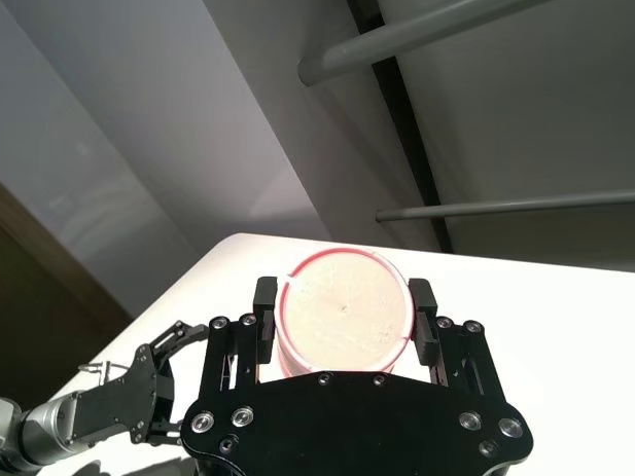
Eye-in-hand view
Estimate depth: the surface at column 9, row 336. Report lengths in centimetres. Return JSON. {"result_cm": 89.3}
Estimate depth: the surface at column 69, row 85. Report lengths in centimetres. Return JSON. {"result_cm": 90.8}
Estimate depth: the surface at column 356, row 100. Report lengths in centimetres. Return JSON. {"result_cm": 86.1}
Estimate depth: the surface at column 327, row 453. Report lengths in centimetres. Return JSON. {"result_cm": 9.9}
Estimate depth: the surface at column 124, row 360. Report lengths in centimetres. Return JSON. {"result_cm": 68.0}
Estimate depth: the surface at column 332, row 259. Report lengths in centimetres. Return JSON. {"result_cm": 16.2}
